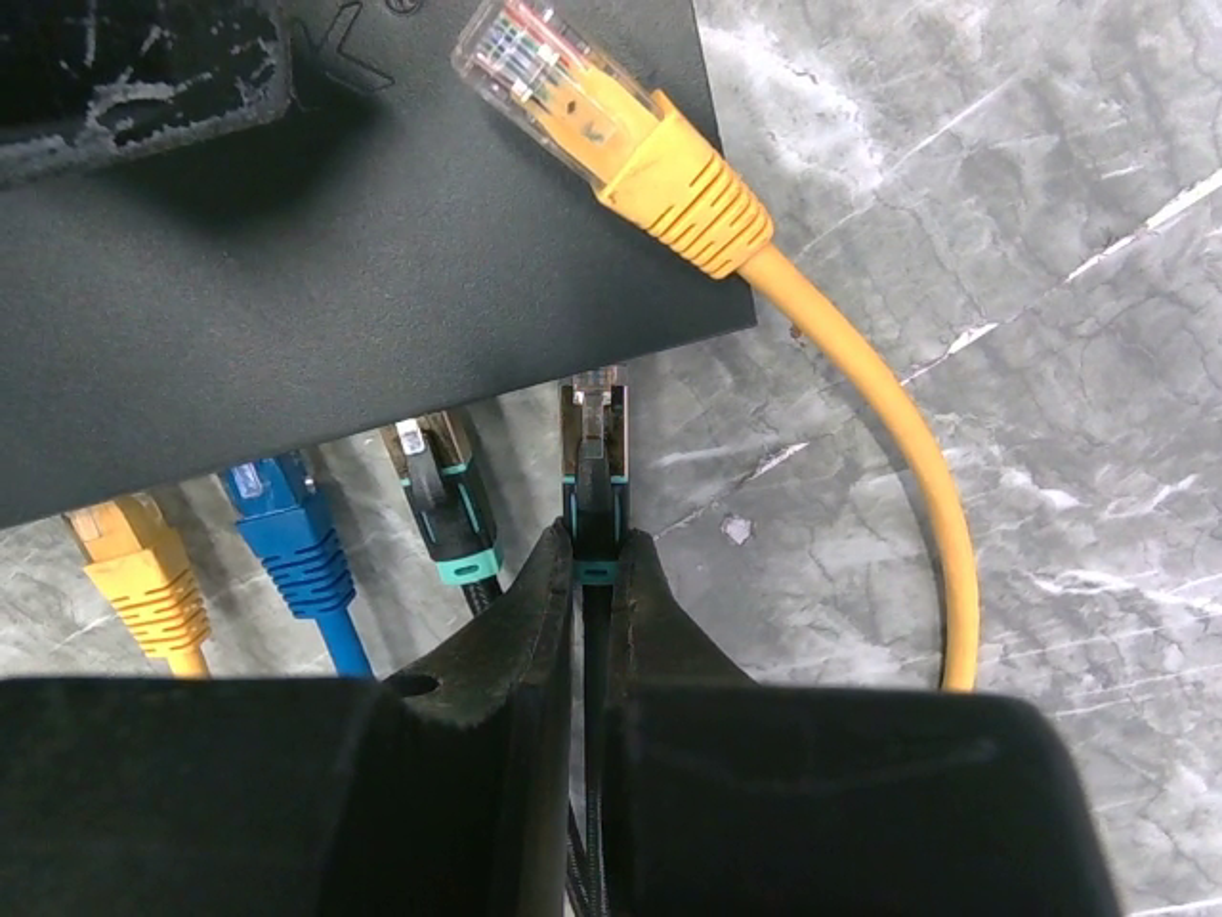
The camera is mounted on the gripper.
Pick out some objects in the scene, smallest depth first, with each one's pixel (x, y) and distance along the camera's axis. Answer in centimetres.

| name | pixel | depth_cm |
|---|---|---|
| black plastic part | [84, 83] | 5.9 |
| yellow ethernet cable | [638, 155] | 8.5 |
| black plastic part | [392, 247] | 10.5 |
| blue ethernet cable | [285, 518] | 12.8 |
| black plastic part | [455, 520] | 13.0 |
| yellow ethernet cable | [140, 564] | 13.0 |

